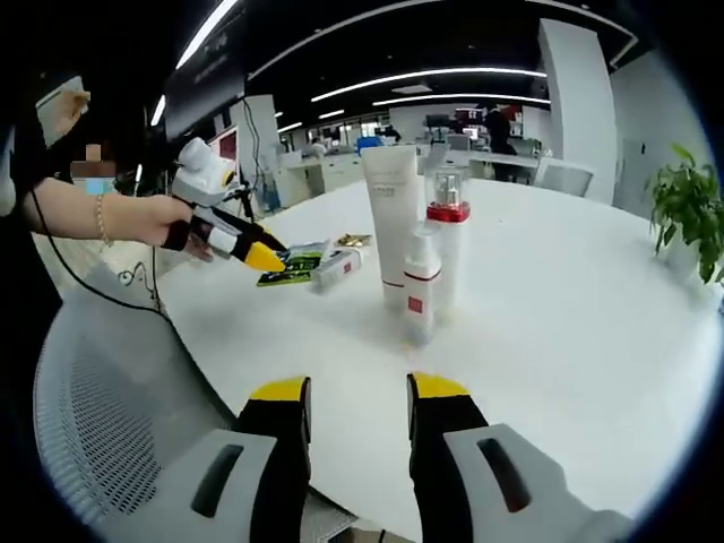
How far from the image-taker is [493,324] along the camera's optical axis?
0.241 metres

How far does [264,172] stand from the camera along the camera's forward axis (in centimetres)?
367.0

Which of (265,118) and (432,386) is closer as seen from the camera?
(432,386)

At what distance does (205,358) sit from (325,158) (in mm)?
3683

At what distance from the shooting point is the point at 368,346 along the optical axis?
9.74 inches

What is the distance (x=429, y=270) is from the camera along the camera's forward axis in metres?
0.192

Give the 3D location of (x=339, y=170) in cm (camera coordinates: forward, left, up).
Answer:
(286.9, 23.5, 131.0)

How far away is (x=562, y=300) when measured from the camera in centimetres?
24.2

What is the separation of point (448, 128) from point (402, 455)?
5796mm

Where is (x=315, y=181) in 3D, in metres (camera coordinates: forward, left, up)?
(3.869, 0.743, 1.564)

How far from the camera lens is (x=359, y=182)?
3.707 ft

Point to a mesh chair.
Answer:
(113, 419)

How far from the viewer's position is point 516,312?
24.7 cm

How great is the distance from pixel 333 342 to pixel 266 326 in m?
0.101

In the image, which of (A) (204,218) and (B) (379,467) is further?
(A) (204,218)

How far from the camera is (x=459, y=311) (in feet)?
0.887

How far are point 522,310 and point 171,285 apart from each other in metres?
0.695

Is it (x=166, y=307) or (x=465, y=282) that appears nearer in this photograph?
(x=465, y=282)
